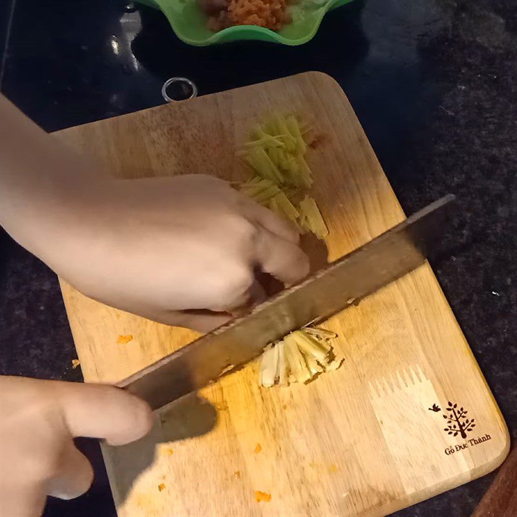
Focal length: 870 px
Guess how far the large knife is from the lens.
Answer: About 48.0 cm
